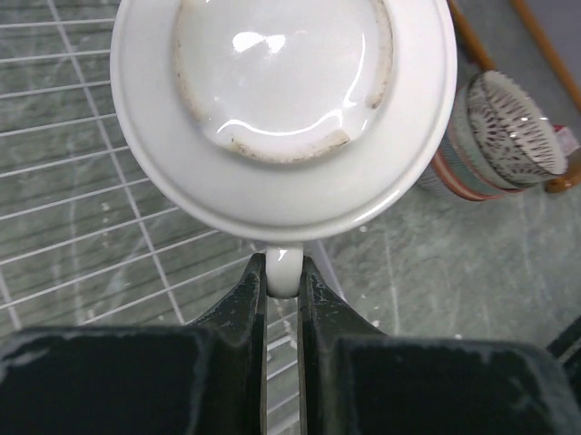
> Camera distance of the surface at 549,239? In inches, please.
18.9 inches.
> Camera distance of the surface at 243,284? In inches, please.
4.2 inches.
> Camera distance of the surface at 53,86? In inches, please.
11.3 inches.
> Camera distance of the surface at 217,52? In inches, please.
3.8 inches.
